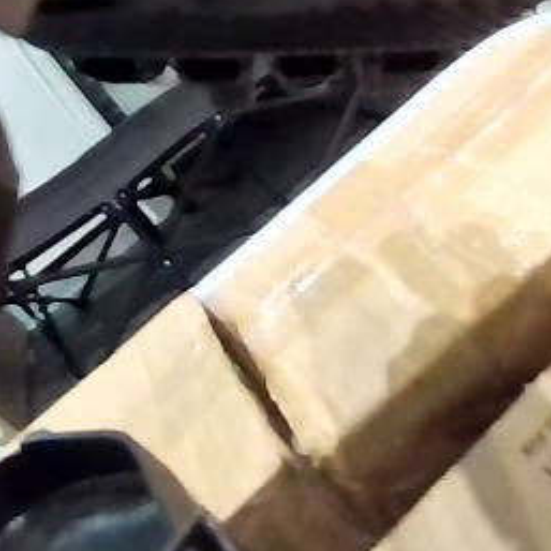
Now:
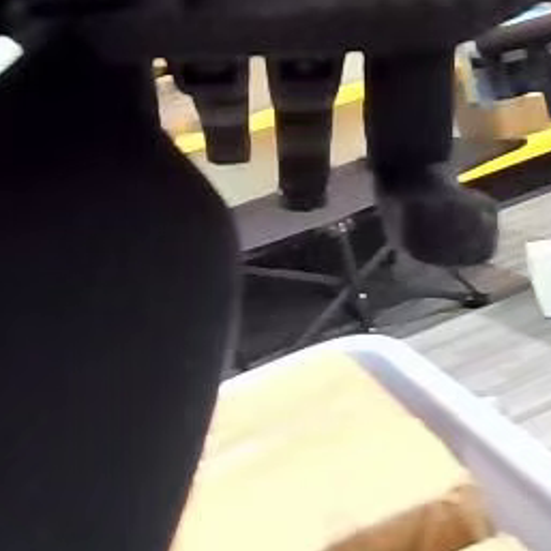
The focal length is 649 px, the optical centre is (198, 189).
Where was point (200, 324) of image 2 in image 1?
moved
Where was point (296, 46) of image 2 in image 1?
on the gripper
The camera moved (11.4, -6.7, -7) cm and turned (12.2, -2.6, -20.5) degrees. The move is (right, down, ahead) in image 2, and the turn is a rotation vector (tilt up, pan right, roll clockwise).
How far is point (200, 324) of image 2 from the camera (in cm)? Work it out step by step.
In image 1: it moved, so can't triangulate
Estimated depth ≈ 6.4 cm
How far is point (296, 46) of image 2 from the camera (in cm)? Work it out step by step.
In image 1: it moves with the camera, so can't triangulate
Estimated depth ≈ 7.1 cm
